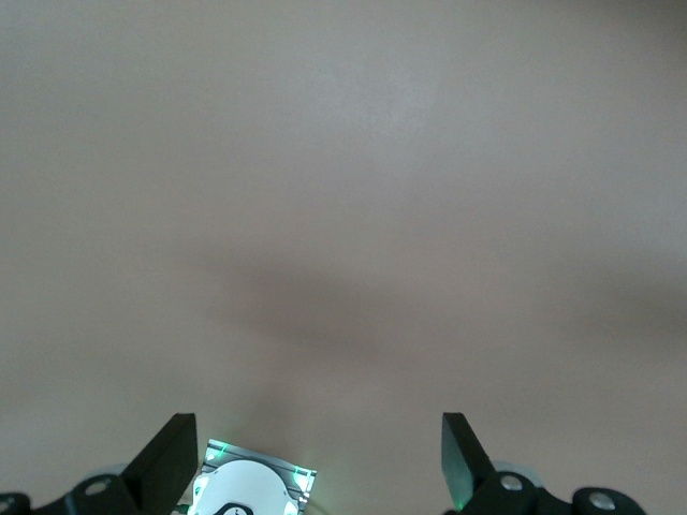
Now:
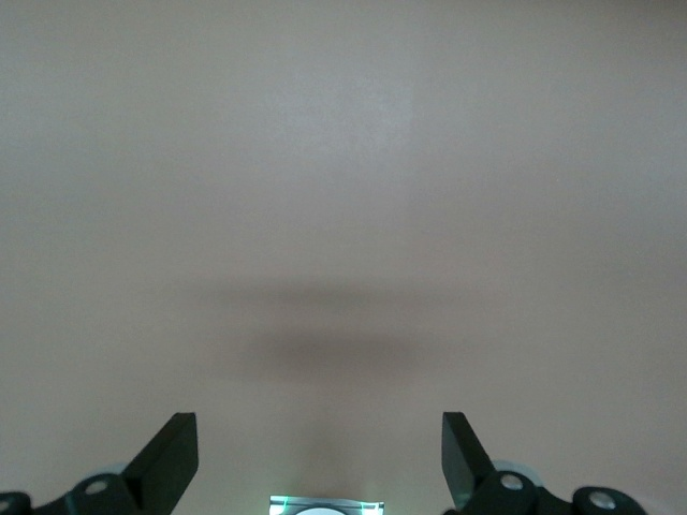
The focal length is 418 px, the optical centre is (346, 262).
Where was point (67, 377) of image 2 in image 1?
[37, 279]
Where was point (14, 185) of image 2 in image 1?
[21, 75]
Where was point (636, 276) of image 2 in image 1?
[613, 309]
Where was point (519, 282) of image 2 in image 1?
[498, 289]
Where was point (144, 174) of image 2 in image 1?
[154, 95]
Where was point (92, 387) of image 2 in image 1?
[60, 295]
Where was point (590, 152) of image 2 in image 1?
[599, 177]
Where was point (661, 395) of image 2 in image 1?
[608, 430]
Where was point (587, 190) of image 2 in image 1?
[587, 214]
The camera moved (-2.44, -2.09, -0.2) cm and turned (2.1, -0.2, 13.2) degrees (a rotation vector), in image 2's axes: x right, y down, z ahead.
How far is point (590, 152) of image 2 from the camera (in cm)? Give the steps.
In image 1: (599, 177)
Lens distortion: small
With the camera's turn undone = (599, 177) rotated by (-2.1, 0.2, -13.2) degrees = (574, 137)
Parallax in x = 574 - 590 = -16 px
Pixels from centre = 574 - 346 = 228 px
Depth = (focal length · move right - pixels from centre · move ahead) / parallax = (418 · (-2.44) - 228 · (-0.2)) / (-16) = (-1019.92 - (-45.6)) / (-16) = -974.32 / (-16) = 60.9 cm
